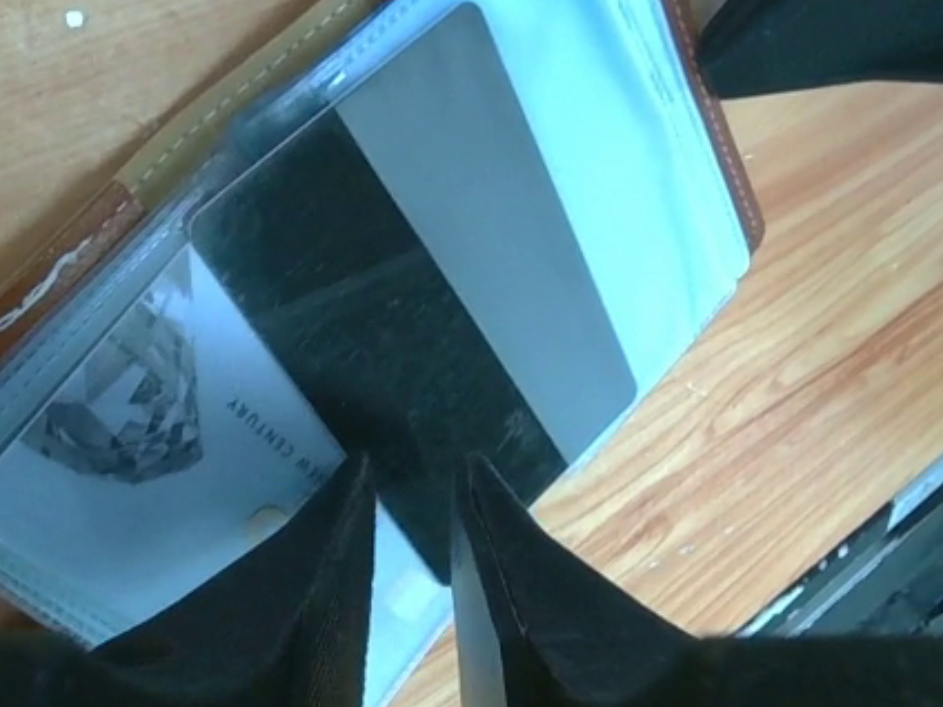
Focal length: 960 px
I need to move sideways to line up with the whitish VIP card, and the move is 3.2 centimetres left.
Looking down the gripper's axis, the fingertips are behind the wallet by 2.1 centimetres.
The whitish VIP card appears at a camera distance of 13.4 centimetres.
